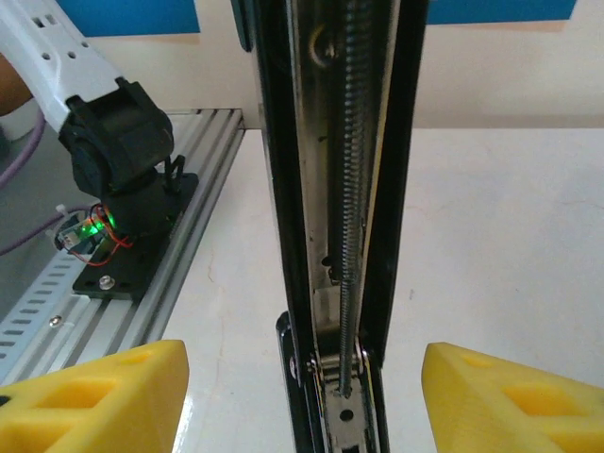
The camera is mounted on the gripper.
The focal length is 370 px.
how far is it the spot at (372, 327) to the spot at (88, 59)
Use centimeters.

33.1 centimeters.

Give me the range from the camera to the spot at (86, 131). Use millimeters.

296 millimeters.

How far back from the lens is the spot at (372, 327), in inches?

3.8 inches.

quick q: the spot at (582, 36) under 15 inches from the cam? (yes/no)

No.

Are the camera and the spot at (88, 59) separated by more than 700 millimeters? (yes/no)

No.

